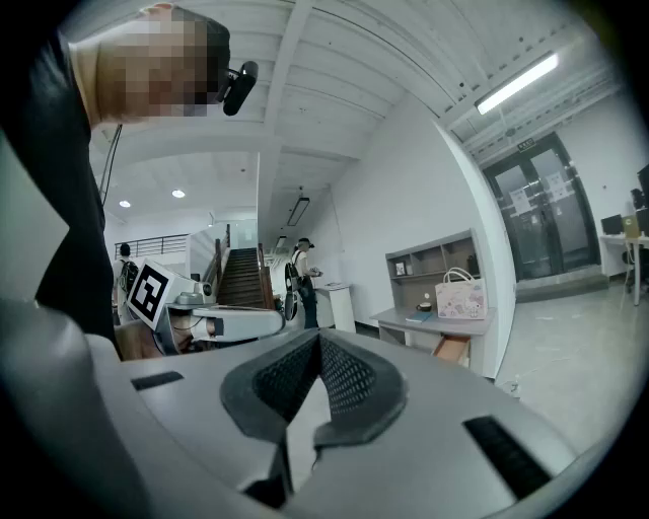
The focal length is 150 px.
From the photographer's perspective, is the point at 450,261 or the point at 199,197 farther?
the point at 199,197

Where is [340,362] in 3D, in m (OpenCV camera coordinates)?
(0.010, 0.063, 0.080)

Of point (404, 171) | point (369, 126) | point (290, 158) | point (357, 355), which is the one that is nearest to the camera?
point (357, 355)

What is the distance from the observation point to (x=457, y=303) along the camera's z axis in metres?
0.84

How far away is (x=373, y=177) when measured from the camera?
180.5 cm

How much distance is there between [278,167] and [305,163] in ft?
1.41

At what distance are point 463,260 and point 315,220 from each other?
118.85 inches

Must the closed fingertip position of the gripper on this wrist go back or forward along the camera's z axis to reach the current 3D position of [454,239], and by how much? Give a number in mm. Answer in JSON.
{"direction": "forward", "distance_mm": 832}

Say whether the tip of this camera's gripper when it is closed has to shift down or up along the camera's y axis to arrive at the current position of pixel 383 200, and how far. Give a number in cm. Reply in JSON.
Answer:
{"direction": "up", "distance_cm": 71.8}

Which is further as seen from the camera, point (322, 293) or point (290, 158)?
point (322, 293)

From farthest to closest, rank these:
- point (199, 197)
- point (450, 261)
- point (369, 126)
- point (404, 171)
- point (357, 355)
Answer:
point (199, 197), point (369, 126), point (404, 171), point (450, 261), point (357, 355)

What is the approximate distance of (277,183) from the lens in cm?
250.3

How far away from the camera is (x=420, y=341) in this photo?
129.7 centimetres

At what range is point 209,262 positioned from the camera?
11.801 ft

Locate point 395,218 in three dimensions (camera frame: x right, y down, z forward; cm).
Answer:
(79.6, -41.2, 157.6)

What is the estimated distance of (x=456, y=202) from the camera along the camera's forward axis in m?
0.97

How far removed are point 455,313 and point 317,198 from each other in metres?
3.08

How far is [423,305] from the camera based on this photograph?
1191mm

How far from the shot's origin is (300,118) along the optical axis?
4.516ft

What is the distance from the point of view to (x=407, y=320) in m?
1.10

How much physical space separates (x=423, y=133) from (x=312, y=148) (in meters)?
1.29

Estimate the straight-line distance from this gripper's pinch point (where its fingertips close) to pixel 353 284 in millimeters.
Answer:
2370

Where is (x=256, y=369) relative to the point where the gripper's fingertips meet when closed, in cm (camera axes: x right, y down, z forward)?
(-2.3, -0.2, -5.0)

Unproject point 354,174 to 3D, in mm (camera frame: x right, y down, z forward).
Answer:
(464, -1233, 2151)

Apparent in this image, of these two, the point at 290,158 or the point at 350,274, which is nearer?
the point at 290,158

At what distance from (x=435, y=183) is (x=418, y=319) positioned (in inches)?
46.01

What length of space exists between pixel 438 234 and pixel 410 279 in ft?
1.78
